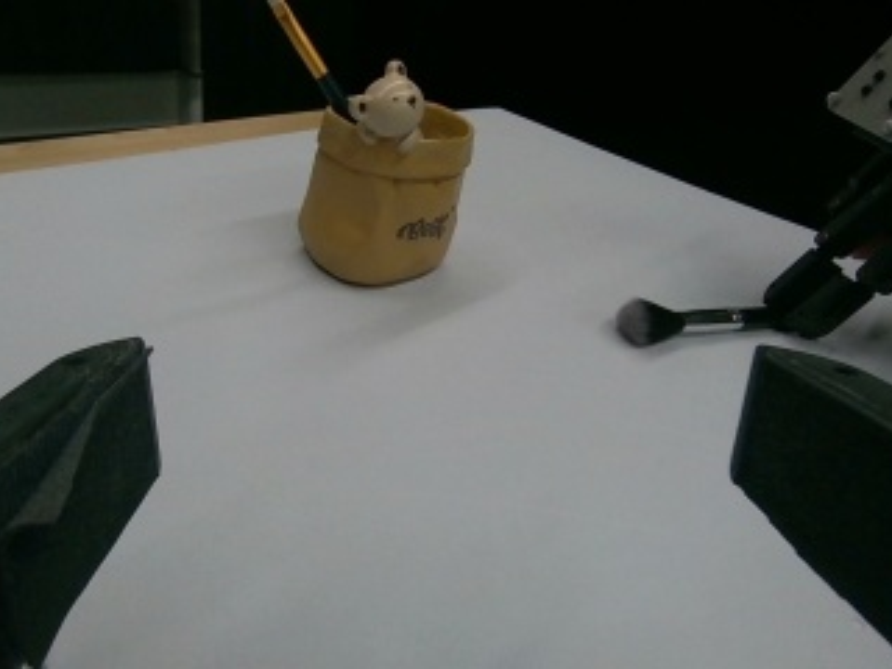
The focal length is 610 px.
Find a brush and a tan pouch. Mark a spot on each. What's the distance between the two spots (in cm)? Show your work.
Brush: at (650, 324), depth: about 30.9 cm
Tan pouch: at (383, 190), depth: about 28.5 cm
Offset in the image plane: about 15.0 cm
Depth offset = 30.9 - 28.5 = 2.4 cm
Distance = sqrt(offset in the image plane^2 + depth offset^2) = sqrt(15.0^2 + 2.4^2) = 15.2 cm
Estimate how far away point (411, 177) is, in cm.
28.4
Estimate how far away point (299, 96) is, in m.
1.938
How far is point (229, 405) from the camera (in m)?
0.231
